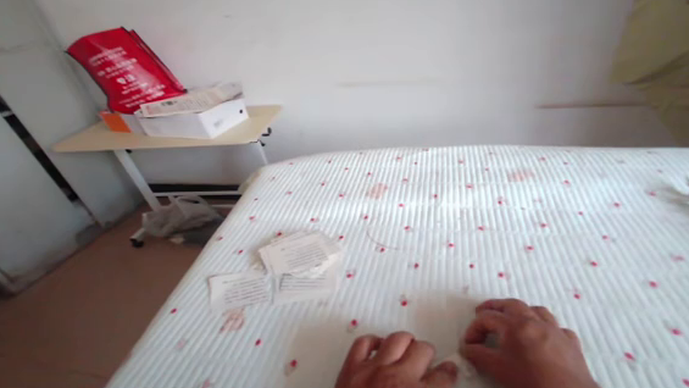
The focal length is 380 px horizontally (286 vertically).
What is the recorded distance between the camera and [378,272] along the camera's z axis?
0.482 meters

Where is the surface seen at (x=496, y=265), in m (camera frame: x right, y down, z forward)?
(0.179, 0.113, 0.473)

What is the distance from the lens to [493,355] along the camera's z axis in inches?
13.19

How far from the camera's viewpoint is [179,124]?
46.70 inches

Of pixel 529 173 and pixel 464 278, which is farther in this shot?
pixel 529 173

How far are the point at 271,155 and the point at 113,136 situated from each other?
0.658m

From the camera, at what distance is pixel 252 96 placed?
4.609 feet

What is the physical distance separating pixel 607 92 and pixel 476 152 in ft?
2.610

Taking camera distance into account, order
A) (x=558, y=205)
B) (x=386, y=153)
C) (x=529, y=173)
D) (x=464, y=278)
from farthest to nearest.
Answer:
(x=386, y=153)
(x=529, y=173)
(x=558, y=205)
(x=464, y=278)

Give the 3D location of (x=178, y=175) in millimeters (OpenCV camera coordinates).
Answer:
(-769, -116, 1735)

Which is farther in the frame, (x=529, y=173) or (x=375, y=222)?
(x=529, y=173)

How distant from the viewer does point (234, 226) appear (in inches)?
23.80

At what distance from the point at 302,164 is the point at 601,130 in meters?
1.087

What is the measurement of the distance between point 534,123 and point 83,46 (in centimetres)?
154.9

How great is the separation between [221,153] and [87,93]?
641mm

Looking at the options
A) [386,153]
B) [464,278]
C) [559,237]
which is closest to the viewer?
[464,278]

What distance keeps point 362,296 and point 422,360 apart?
0.431ft

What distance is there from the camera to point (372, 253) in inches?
20.24

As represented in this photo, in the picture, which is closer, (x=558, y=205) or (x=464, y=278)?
(x=464, y=278)

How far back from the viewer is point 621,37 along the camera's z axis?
1.078 m

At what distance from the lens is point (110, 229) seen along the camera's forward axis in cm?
176.1

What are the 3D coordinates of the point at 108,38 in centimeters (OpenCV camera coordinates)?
(-77.9, -67.9, 118.9)

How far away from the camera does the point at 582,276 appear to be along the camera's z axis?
445 mm
